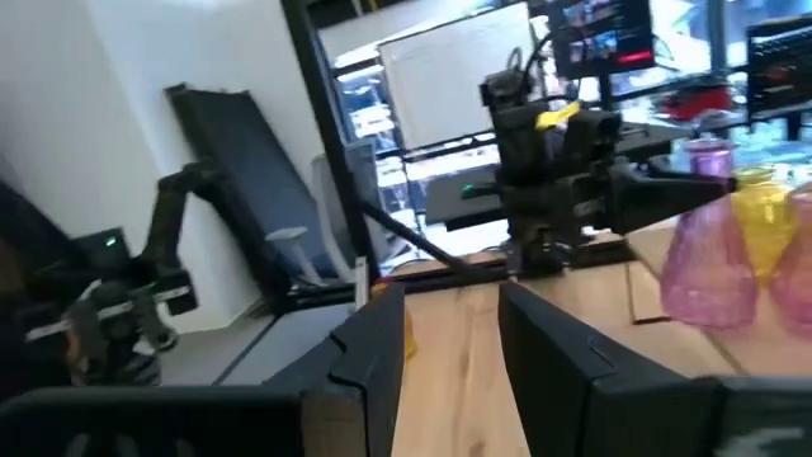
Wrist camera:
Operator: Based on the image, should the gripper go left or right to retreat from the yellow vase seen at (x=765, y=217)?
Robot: left
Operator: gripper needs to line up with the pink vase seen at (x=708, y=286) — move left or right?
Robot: right
